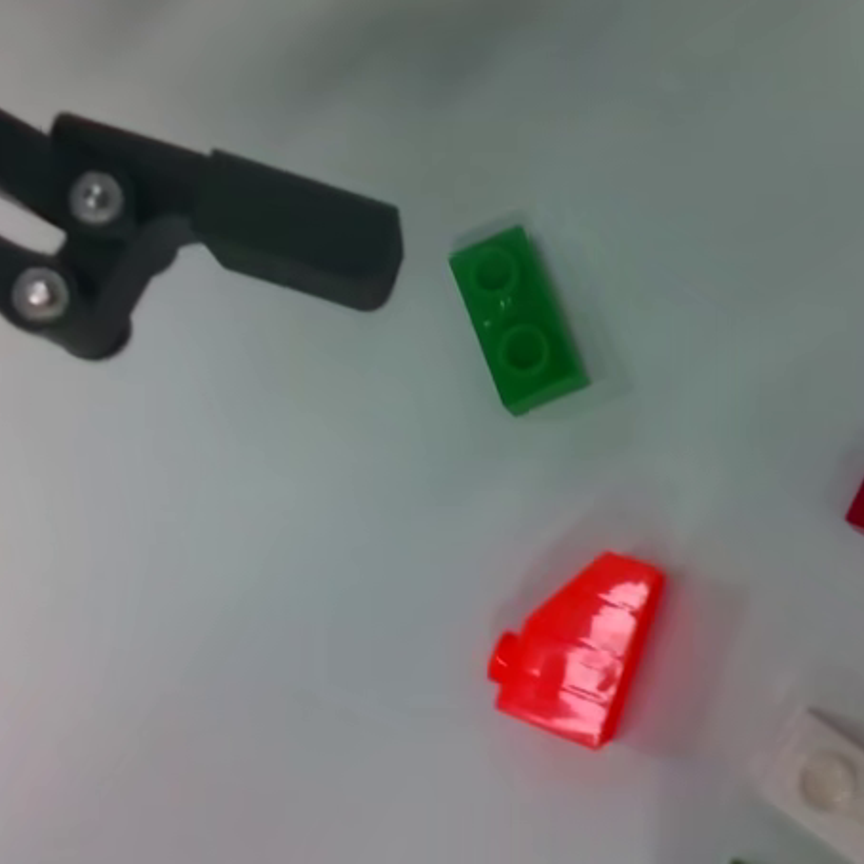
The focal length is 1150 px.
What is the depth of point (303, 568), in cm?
22.0
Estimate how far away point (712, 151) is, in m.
0.217
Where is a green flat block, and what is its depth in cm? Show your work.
Location: (516, 318)
Edge pixels: (486, 237), (550, 400)
Span in pixels = √((550 − 486)² + (400 − 237)²) = 175 px
Physical span ≈ 3.3 cm
Distance = focal length × physical span / span in pixels = 1150 × 3.3 / 175 = 21.7 cm
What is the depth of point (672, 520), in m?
0.207
